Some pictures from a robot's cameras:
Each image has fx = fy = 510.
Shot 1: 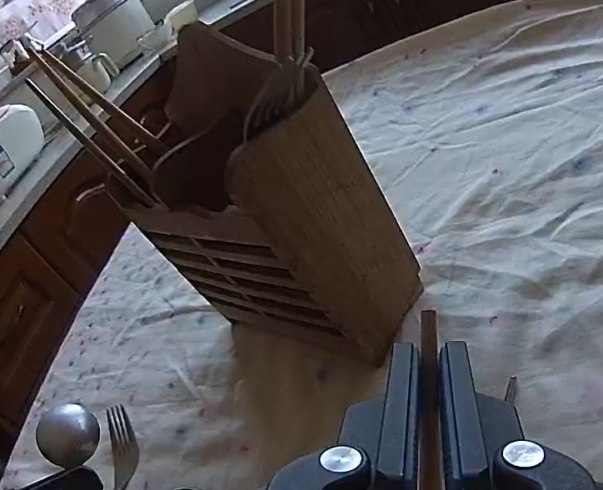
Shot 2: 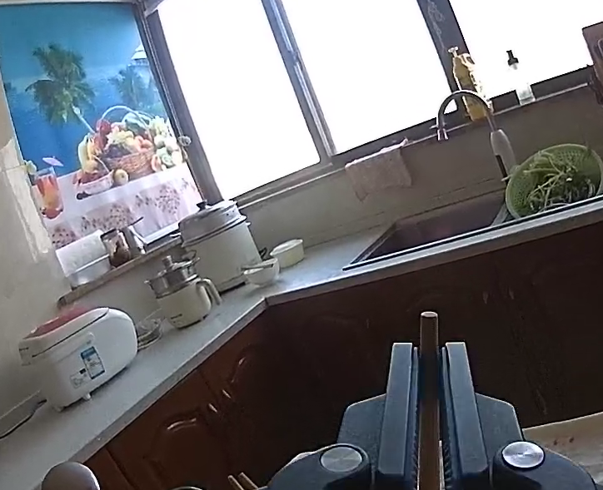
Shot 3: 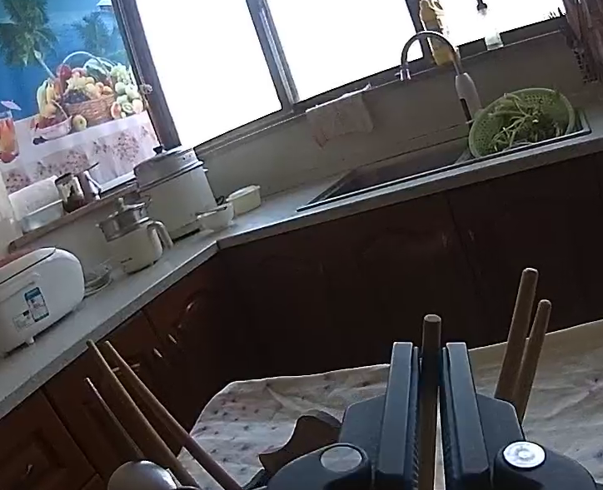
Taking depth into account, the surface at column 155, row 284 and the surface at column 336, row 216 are 50.2 centimeters apart.
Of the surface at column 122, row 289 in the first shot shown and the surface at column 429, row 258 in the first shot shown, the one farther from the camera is the surface at column 122, row 289 in the first shot shown.
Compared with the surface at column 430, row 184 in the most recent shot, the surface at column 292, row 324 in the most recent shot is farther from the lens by 35.4 centimeters.
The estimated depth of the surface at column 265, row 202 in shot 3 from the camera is 184.6 centimeters.
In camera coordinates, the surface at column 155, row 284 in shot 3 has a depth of 129.9 centimeters.
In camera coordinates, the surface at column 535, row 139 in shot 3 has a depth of 119.2 centimeters.
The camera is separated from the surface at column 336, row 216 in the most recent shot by 131.2 centimeters.
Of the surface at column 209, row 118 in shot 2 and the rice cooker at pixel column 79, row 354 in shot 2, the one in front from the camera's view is the rice cooker at pixel column 79, row 354 in shot 2.
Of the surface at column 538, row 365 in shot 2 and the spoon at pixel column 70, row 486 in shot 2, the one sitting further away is the surface at column 538, row 365 in shot 2.
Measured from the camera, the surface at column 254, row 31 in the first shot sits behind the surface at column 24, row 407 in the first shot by 34.5 centimeters.
